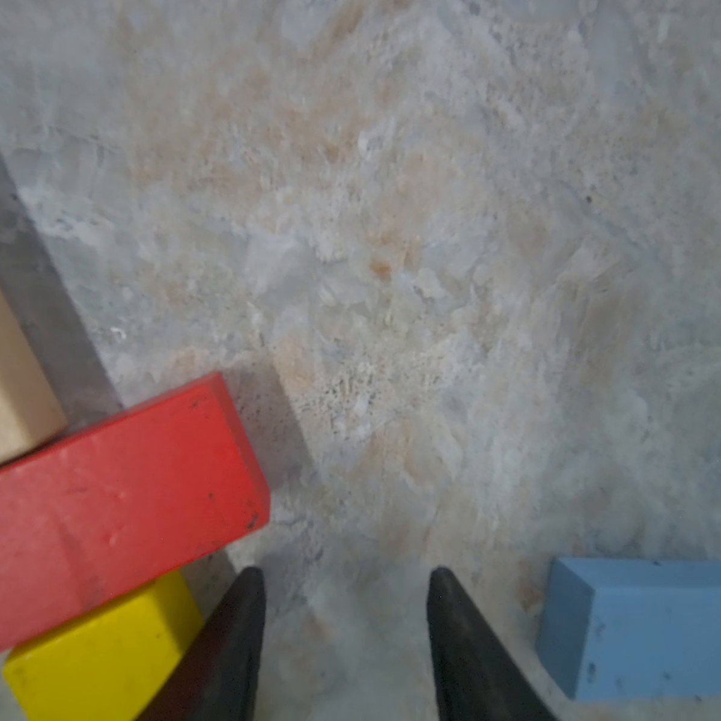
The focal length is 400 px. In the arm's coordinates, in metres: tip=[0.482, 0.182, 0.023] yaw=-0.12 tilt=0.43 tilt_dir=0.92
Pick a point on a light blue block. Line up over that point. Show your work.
Light blue block: pixel (656, 627)
Spot straight below the gripper: (346, 571)
Offset right in the picture ≈ 0.079 m
Offset up in the picture ≈ -0.015 m
Picture right, in the arm's axes = (cos(yaw), sin(yaw)) = (cos(-0.12), sin(-0.12)) = (0.993, -0.120)
Picture up, in the arm's axes = (-sin(yaw), cos(yaw)) = (0.120, 0.993)
Move = offset right × picture right + offset up × picture up = 0.079 × (0.993, -0.120) + (-0.015) × (0.120, 0.993) = (0.077, -0.024) m
New position = tip + move = (0.482, 0.182) + (0.077, -0.024) = (0.559, 0.158) m
Distance to move = √(0.077² + (-0.024)²) = 0.081 m
Lined up to begin with (within 0.02 m)? 0.081 ≥ 0.02, so no
